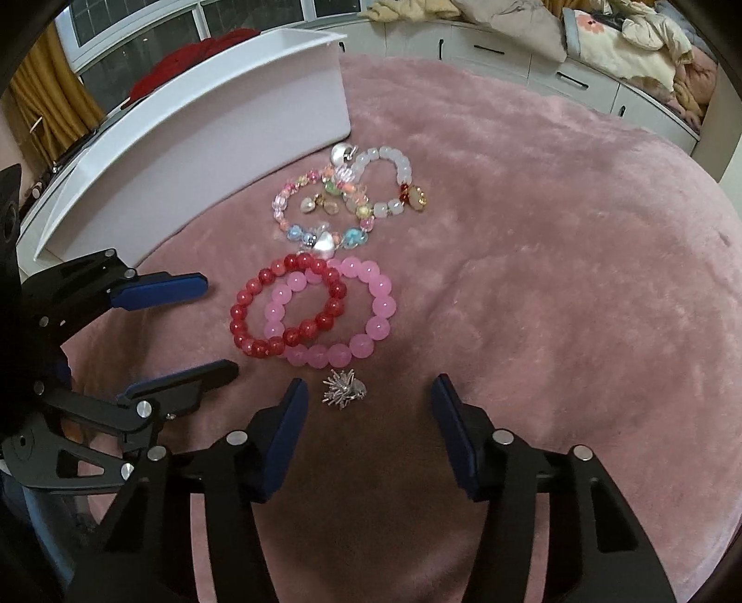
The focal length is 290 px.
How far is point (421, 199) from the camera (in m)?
0.175
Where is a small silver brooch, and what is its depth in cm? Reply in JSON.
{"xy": [343, 388], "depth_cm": 13.0}
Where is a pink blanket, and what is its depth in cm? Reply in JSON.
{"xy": [534, 240], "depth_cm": 14.4}
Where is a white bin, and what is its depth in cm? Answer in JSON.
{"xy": [199, 134], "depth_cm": 14.5}
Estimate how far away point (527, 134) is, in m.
0.183
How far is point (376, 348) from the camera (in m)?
0.140
